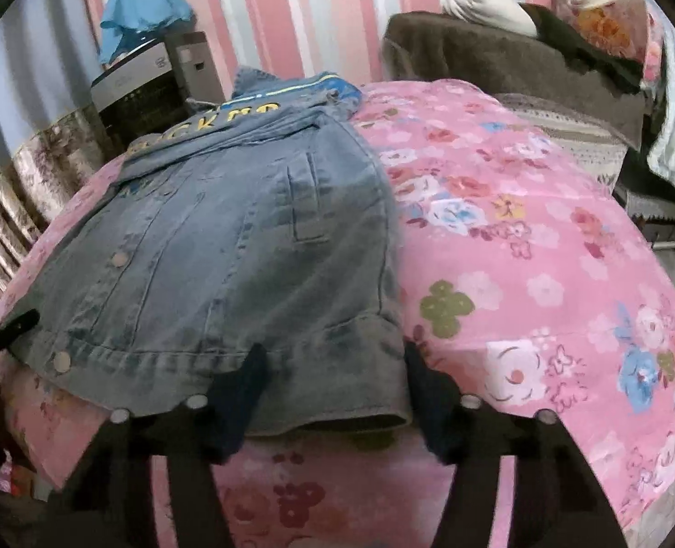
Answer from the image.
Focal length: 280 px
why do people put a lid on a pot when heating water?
It traps heat so the water boils faster.
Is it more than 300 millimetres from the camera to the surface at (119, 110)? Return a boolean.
true
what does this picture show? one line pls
A gripper's view of a denim jacket spread out on a pink flowered bed sheet in a room with a striped wall.
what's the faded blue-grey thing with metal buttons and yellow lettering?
a denim jacket
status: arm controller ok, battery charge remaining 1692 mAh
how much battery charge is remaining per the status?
1692 mAh
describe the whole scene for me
A blue-grey denim garment is laid out on a bed with a pink floral sheet, with dark gripper fingers in the foreground. Behind it are a striped wall, a dark boxy object with a light blue cloth on top, and a brown piece of furniture with clothes or fabric draped over it. A curtain hangs on the left.
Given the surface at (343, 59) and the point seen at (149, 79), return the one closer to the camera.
the point seen at (149, 79)
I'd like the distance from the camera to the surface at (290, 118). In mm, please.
about 306 millimetres
